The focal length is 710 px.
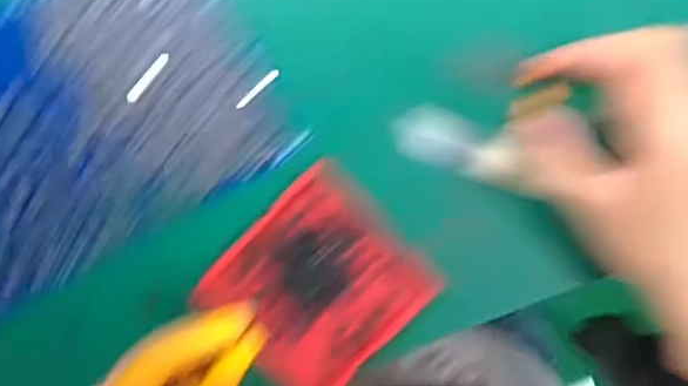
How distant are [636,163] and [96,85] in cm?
28.5

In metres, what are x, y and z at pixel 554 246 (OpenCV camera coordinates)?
(0.124, 0.032, 0.423)

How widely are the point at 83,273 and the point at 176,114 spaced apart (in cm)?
10.5

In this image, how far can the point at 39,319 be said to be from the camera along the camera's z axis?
0.40 metres

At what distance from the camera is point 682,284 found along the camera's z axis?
1.153 feet

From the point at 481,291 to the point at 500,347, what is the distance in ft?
0.68

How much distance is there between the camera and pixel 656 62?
1.067ft

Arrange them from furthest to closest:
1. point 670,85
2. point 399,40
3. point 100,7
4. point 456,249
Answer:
1. point 399,40
2. point 456,249
3. point 100,7
4. point 670,85

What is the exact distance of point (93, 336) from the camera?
40.5cm

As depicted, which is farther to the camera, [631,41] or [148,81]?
[148,81]

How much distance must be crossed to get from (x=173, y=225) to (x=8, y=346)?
119 millimetres

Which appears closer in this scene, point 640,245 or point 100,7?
point 640,245

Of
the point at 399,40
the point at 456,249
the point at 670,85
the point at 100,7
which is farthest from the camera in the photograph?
the point at 399,40

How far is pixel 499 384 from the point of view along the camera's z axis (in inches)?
21.90

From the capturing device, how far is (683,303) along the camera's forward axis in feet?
1.16

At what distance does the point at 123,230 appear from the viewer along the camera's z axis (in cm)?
40.0

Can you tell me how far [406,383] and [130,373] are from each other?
0.25m

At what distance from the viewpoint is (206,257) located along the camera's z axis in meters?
0.40

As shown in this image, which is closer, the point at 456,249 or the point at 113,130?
the point at 113,130

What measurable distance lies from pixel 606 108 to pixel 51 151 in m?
0.29

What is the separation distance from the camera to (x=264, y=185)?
403mm

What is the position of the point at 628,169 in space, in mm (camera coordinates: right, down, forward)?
(133, -11, 338)

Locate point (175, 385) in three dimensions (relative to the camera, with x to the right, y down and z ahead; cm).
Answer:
(-8.1, 9.2, 33.9)
